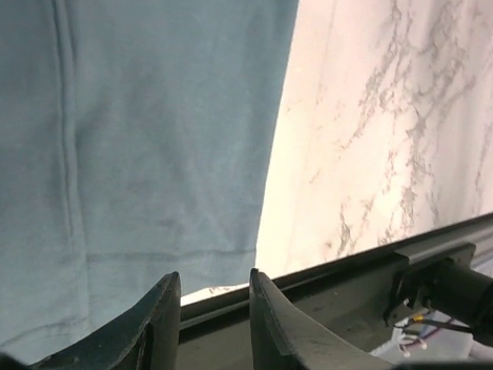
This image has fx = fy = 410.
> Side offset from my fingertips to the cloth near 75,129 in mm?
62 to the left
> How far ahead of the fingertips, along the approach axis, is the cloth near 75,129 in mm?
73
